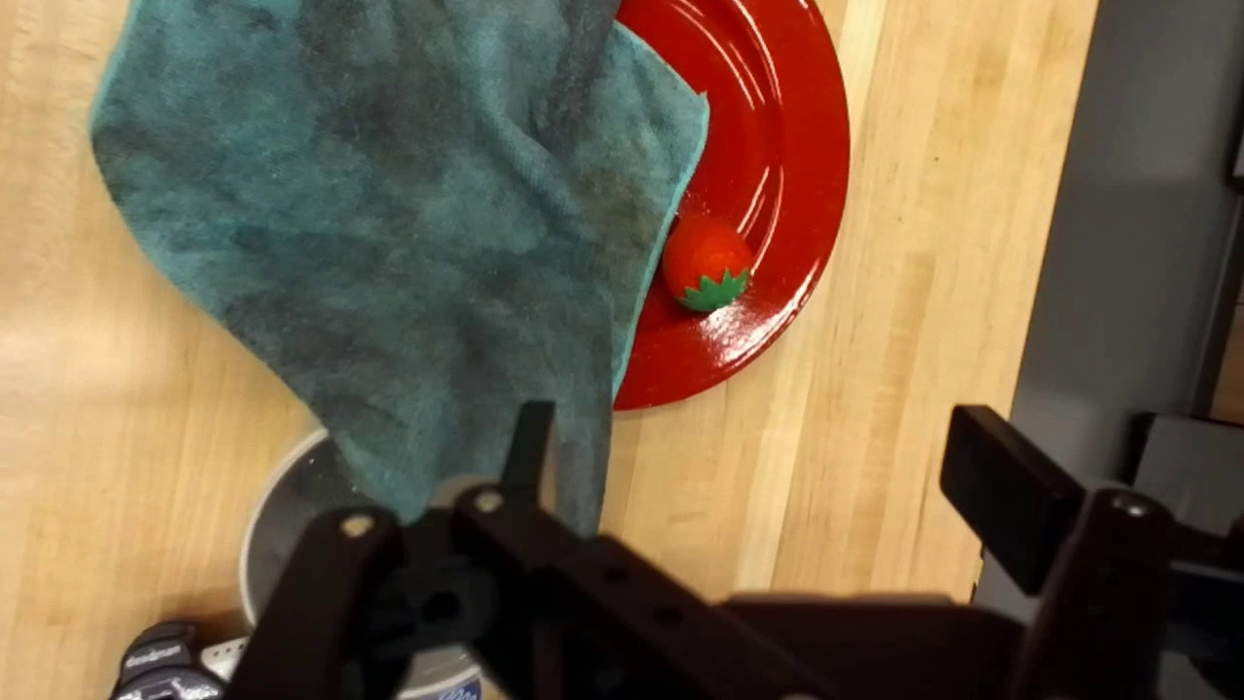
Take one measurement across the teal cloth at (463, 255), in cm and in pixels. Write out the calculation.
Real size ≈ 21.8 cm
Edge pixels: (129, 226), (652, 272)
Apparent size = sqrt((652 - 129)^2 + (272 - 226)^2) = 525 px
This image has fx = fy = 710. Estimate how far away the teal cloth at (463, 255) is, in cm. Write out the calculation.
Distance from the camera = focal length * real size / apparent size = 710 * 21.8 / 525 = 29.5 cm
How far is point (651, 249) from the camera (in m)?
0.36
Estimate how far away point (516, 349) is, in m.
0.25
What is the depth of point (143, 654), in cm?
27.5
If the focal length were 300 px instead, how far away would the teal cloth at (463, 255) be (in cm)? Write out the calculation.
Distance from the camera = focal length * real size / apparent size = 300 * 21.8 / 525 = 12.5 cm
